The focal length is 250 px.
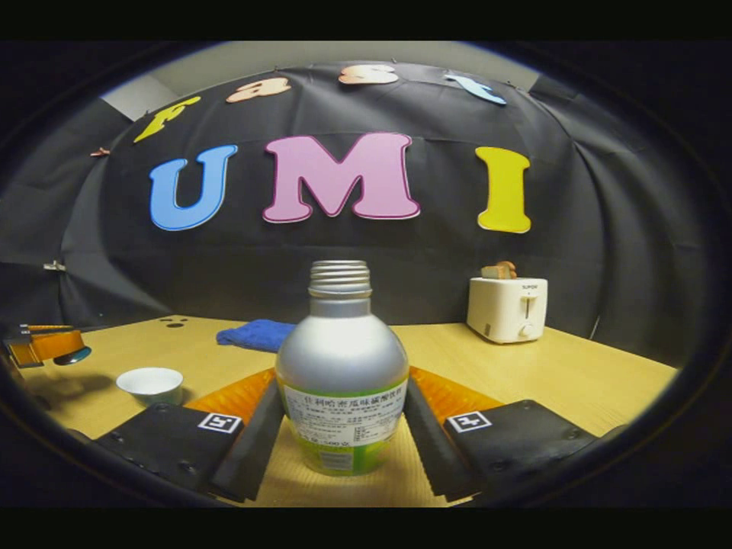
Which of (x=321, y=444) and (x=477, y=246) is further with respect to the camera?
(x=477, y=246)

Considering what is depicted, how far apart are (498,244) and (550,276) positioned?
0.22 meters

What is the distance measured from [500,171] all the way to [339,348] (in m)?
0.68

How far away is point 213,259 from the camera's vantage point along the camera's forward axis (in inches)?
22.43

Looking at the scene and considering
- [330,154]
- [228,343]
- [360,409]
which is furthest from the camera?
[330,154]

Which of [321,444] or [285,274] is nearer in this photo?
[321,444]

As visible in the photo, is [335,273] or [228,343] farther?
[228,343]

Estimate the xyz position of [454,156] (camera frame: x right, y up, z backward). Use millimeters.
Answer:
(236, 346, -537)

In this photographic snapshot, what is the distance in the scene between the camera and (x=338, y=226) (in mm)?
570

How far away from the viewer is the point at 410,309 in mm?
624

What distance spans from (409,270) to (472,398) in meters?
0.51

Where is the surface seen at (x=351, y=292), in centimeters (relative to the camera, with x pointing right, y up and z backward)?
(-0.6, -0.9, -10.3)

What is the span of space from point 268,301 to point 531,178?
2.765 feet

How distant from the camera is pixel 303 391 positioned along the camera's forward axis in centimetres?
9.0

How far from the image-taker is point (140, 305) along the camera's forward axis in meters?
0.48

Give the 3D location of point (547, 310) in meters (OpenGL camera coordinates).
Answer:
(0.574, -0.120, -0.599)

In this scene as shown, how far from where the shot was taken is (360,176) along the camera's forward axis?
545 mm

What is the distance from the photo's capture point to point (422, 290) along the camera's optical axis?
612 millimetres

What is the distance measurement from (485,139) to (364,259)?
524mm

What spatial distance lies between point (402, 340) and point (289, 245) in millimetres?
372

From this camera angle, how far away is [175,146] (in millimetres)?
457

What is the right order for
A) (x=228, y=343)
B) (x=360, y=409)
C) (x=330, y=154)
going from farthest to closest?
(x=330, y=154)
(x=228, y=343)
(x=360, y=409)

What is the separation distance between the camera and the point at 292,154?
527 mm
